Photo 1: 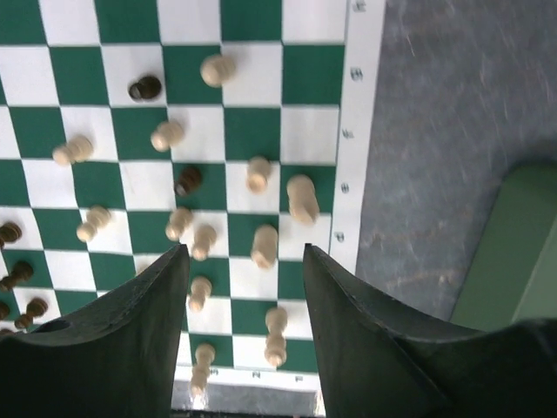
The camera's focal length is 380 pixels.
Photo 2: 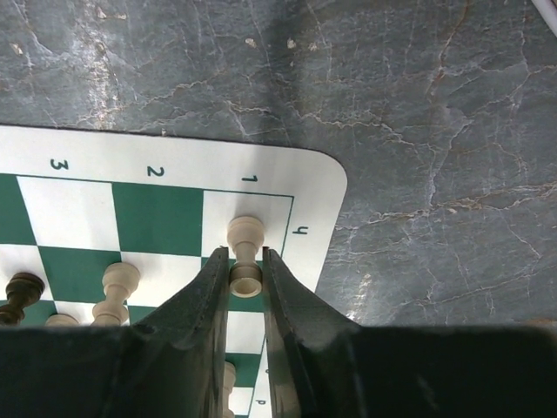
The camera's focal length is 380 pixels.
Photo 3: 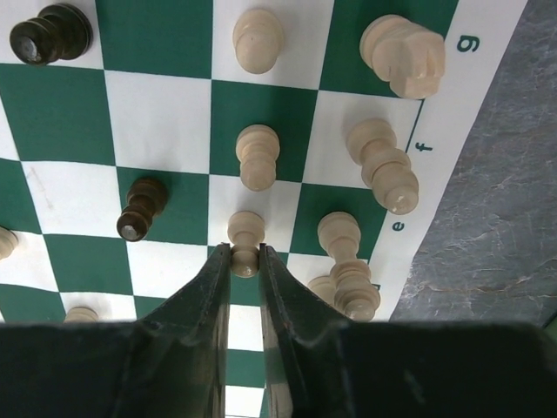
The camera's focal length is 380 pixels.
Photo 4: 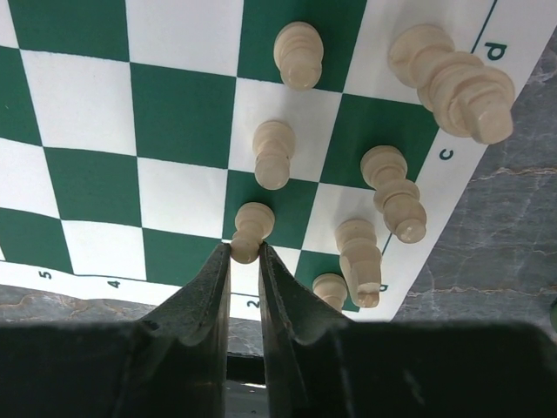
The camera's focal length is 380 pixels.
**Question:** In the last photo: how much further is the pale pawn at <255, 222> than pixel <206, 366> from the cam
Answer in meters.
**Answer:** 0.091 m

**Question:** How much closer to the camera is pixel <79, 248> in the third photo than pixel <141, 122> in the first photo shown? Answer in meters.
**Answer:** 0.076 m

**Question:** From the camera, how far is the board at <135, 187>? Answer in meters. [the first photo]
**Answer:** 0.260 m

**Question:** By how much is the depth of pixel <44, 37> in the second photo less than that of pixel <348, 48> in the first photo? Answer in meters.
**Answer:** 0.111 m

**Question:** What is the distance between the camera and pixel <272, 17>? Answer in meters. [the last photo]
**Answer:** 0.117 m

